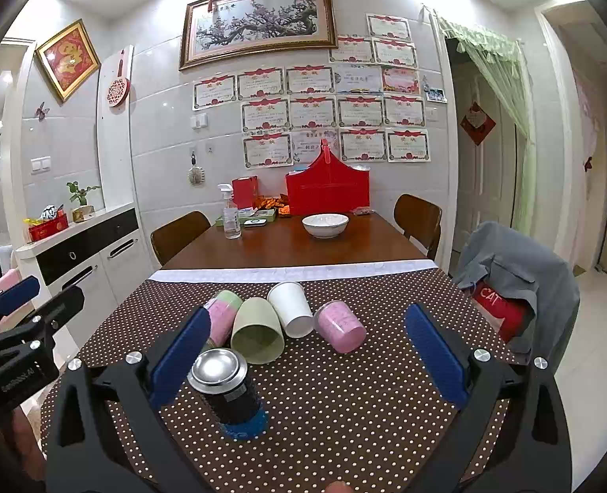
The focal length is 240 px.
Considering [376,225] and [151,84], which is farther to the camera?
[151,84]

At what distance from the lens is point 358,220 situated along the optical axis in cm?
103.4

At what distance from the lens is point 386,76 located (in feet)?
3.613

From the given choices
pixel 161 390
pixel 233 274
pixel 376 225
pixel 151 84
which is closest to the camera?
pixel 161 390

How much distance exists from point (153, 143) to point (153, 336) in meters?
1.374

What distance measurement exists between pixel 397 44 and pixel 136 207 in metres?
2.008

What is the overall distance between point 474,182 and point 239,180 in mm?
2101

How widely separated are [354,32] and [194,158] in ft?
4.077

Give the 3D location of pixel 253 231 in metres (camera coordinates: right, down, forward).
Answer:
(-0.209, -0.064, 1.005)

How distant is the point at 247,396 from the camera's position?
0.681ft

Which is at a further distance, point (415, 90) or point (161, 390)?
point (415, 90)

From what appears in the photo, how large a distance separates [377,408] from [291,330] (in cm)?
19.0

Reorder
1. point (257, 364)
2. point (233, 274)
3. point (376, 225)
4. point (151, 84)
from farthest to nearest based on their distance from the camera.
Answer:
1. point (151, 84)
2. point (376, 225)
3. point (233, 274)
4. point (257, 364)

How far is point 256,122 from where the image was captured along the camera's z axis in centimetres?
122.8

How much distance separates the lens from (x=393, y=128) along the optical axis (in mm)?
1218

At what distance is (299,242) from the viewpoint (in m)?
0.839

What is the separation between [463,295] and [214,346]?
49.7 centimetres

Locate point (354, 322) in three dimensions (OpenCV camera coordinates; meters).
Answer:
(0.076, 0.114, 0.347)

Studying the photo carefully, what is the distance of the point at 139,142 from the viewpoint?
49.13 inches

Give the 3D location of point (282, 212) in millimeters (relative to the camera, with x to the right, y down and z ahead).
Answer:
(-107, -170, 1217)

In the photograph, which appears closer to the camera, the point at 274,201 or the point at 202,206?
the point at 274,201

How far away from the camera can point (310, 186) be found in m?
1.160

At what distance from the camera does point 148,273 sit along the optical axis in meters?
1.500
